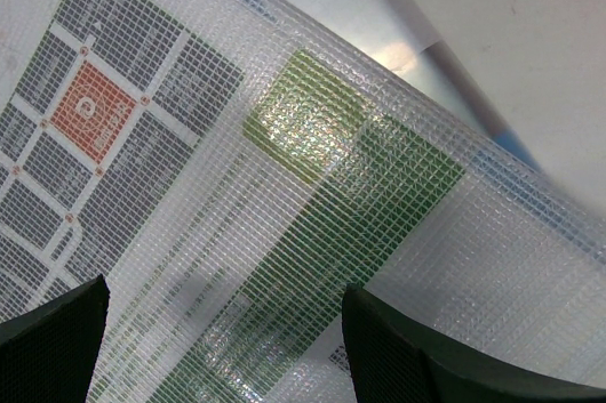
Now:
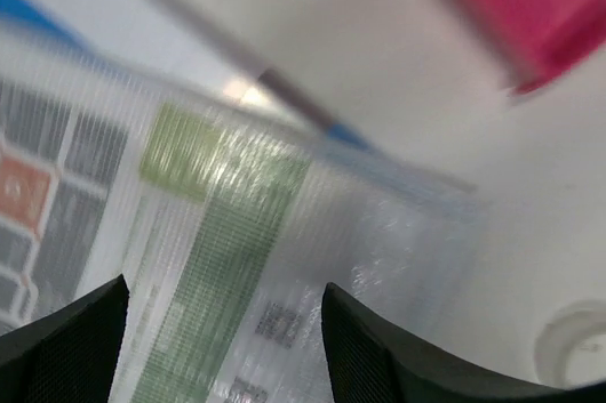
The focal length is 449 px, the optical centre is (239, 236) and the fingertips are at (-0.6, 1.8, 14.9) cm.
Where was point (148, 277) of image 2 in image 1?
[218, 254]
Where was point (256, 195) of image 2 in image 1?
[384, 190]
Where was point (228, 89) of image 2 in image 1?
[383, 53]
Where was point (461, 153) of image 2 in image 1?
out of view
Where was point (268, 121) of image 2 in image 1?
[430, 103]
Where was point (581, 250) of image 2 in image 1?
out of view
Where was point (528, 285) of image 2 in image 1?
out of view
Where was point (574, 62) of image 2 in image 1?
out of view
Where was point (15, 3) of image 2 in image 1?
out of view
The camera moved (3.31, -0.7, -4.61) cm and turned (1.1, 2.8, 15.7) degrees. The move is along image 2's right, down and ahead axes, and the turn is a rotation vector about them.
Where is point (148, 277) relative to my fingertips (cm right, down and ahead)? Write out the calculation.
Match in image 1: (218, 254)
Lens distortion: small
Without the rotation = (218, 254) rotated by (-1.1, -2.8, -15.7) degrees = (203, 271)
Shift in x = 203 - 148 = 55 px
Pixels from centre = 203 - 239 = -36 px
Depth = (focal length * move right - pixels from centre * move ahead) / shift = (449 * 3.31 - (-36) * (-4.61)) / 55 = (1486.19 - 165.96) / 55 = 1320.23 / 55 = 24.0 cm
Right of the camera = (x - centre x) * depth / focal length = (148 - 239) * 24.0 / 449 = -4.9 cm
Down from the camera = (y - centre y) * depth / focal length = (277 - 236) * 24.0 / 449 = 2.2 cm
Offset = (right, down, depth) - fingertips = (-4.9, 2.2, 24.0) - (-0.6, 1.8, 14.9) = (-4.3, 0.4, 9.1) cm
Between the fingers? no
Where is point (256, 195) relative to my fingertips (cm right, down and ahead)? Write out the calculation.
Match in image 1: (384, 190)
Lens distortion: small
Without the rotation = (384, 190) rotated by (-1.1, -2.8, -15.7) degrees = (344, 165)
Shift in x = 344 - 256 = 88 px
Pixels from centre = 344 - 239 = 105 px
Depth = (focal length * move right - pixels from centre * move ahead) / shift = (449 * 3.31 - 105 * (-4.61)) / 88 = (1486.19 - (-484.05)) / 88 = 1970.24 / 88 = 22.4 cm
Right of the camera = (x - centre x) * depth / focal length = (256 - 239) * 22.4 / 449 = 0.8 cm
Down from the camera = (y - centre y) * depth / focal length = (195 - 236) * 22.4 / 449 = -2.0 cm
Offset = (right, down, depth) - fingertips = (0.8, -2.0, 22.4) - (-0.6, 1.8, 14.9) = (1.4, -3.8, 7.5) cm
Between the fingers? no
